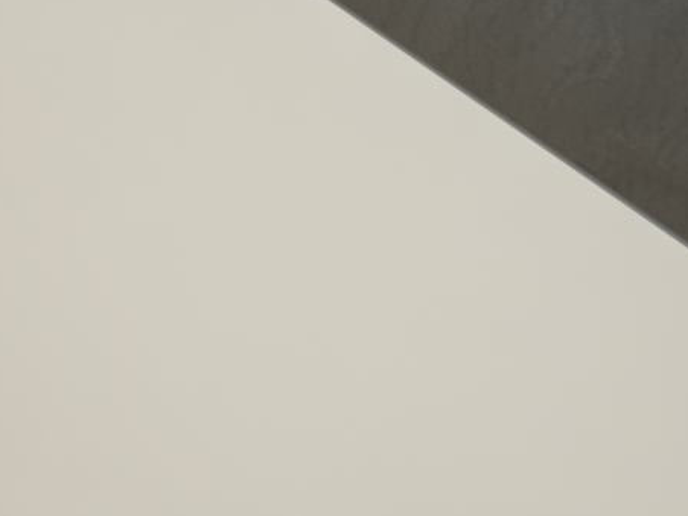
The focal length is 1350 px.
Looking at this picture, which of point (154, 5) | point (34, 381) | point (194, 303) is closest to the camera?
point (154, 5)

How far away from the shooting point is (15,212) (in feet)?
0.81

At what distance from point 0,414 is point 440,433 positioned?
12cm

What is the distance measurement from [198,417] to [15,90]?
0.21 feet

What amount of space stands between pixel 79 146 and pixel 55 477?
0.08 meters

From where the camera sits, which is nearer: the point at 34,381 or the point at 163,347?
the point at 163,347

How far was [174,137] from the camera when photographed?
211 mm

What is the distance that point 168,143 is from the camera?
212 mm

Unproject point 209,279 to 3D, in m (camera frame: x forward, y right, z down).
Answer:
(0.22, -0.02, 0.00)

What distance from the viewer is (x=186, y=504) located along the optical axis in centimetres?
25

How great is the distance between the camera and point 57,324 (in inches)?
10.0

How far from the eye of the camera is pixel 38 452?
0.92 ft

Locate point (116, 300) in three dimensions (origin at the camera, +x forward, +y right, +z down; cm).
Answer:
(24, -4, 1)

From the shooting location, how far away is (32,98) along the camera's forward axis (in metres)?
0.23

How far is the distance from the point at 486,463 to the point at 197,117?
0.22 feet

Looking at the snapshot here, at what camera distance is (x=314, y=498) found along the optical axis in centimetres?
23

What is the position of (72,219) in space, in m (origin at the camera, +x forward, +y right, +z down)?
(0.24, -0.05, -0.01)

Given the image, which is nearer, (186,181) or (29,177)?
(186,181)

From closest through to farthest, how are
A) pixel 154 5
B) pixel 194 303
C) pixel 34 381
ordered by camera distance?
pixel 154 5, pixel 194 303, pixel 34 381

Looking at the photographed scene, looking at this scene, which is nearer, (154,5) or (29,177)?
(154,5)

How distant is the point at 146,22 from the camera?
0.67ft

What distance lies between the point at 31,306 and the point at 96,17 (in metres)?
0.07

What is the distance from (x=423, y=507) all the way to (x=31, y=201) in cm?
9
